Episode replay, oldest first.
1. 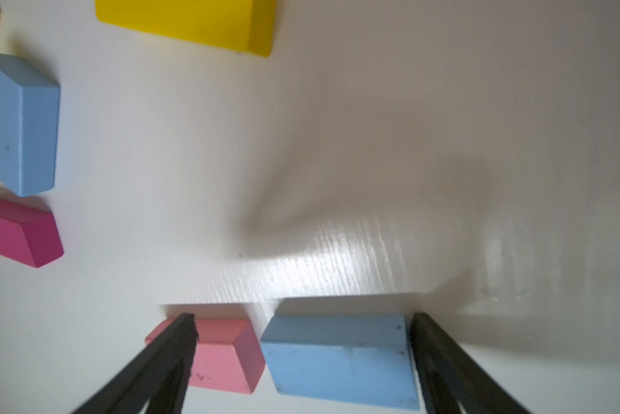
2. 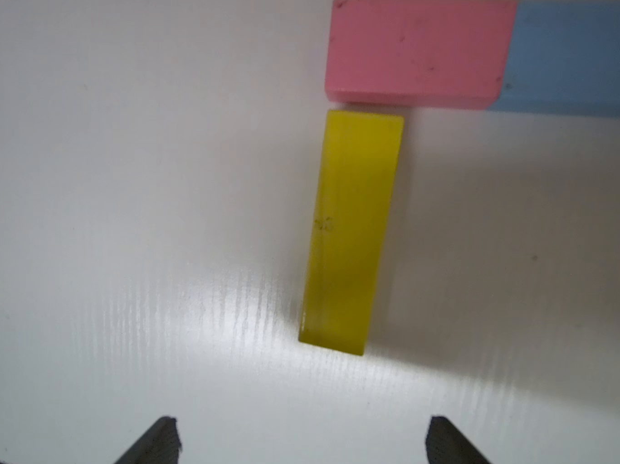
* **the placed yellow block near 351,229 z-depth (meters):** 0.122
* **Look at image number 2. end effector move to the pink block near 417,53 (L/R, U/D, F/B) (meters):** 0.041 to the right, then 0.103 up, then 0.065 forward
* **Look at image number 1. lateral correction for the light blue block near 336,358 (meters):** 0.014 to the right
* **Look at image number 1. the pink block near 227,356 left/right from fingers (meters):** 0.033 to the left
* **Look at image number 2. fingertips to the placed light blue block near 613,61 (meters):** 0.153
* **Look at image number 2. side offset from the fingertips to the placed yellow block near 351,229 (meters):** 0.021 to the right
